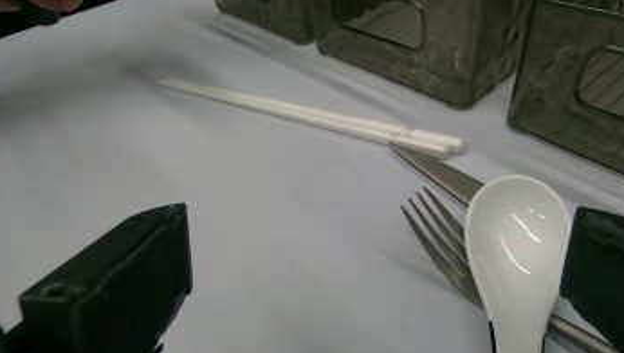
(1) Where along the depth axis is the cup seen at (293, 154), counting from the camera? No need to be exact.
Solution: The camera can't see the cup from here.
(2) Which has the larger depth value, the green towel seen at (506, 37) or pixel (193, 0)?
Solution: There isn't a green towel in this view.
